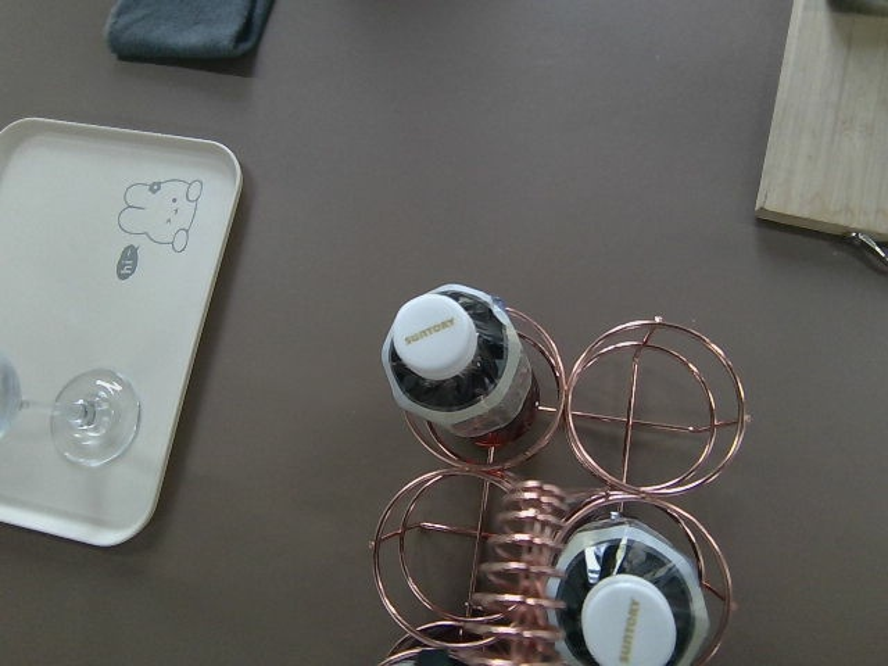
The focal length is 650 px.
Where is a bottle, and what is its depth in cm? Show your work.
Position in the image: (454, 360)
Endpoints: (394, 396), (521, 345)
Apparent span = sqrt((521 - 394)^2 + (396 - 345)^2) = 137 px
Actual span: about 6.6 cm
Distance = focal length * actual span / apparent span = 650 * 6.6 / 137 = 31.3 cm
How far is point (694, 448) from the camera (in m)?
0.43
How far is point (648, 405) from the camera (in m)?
0.44
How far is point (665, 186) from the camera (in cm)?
47.1
